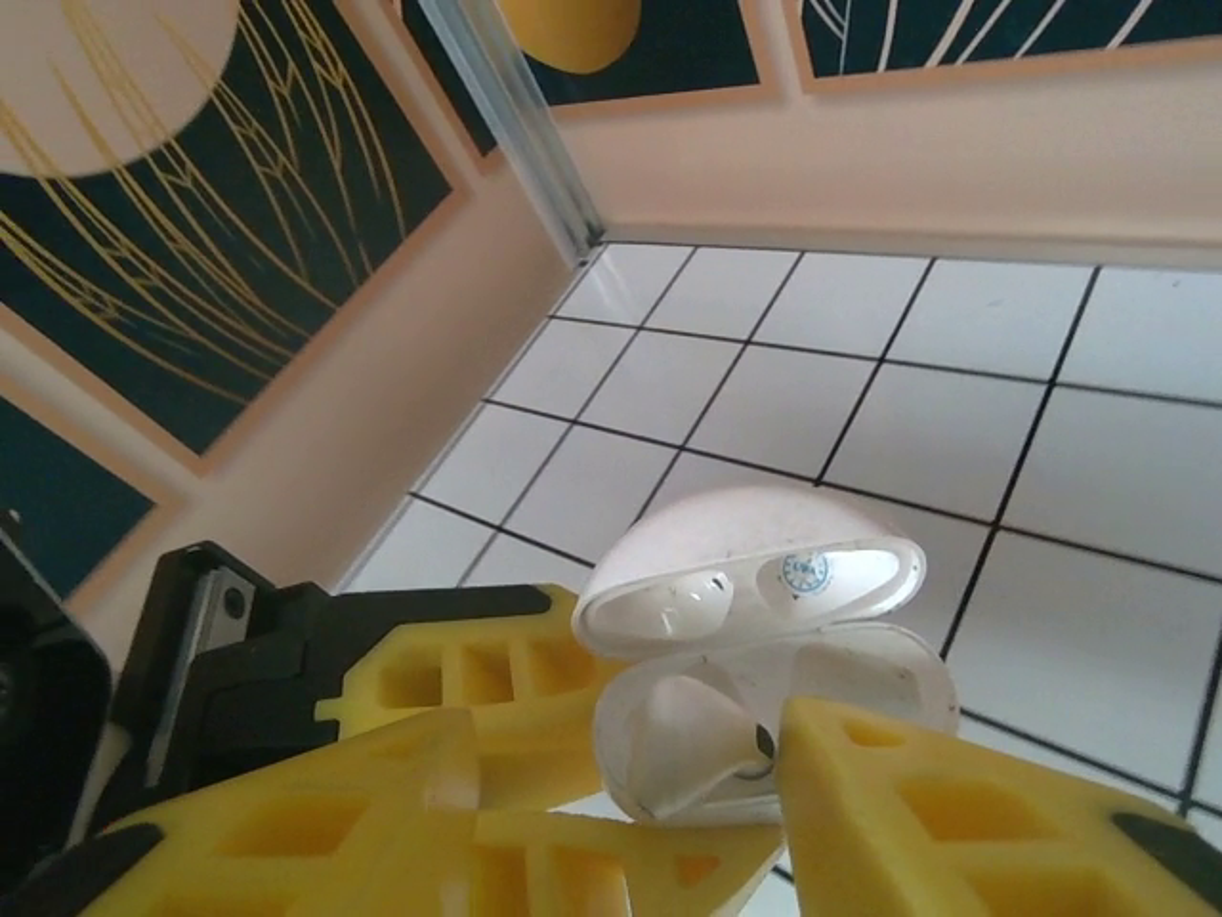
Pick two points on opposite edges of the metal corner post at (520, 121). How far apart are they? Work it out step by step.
True size ≈ 5.7 cm
Endpoints: (492, 137), (547, 106)
Size in the image = √((547 − 492)² + (137 − 106)²) = 63 px
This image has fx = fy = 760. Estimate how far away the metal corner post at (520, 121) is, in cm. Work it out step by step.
Distance from the camera = focal length × true size ÷ size in the image = 760 × 5.7 ÷ 63 = 68.8 cm
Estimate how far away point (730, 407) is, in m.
0.52
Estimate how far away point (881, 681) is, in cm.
9.9
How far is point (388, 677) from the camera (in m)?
0.12
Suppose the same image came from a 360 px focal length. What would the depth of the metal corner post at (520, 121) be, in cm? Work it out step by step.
Distance from the camera = focal length × true size ÷ size in the image = 360 × 5.7 ÷ 63 = 32.6 cm
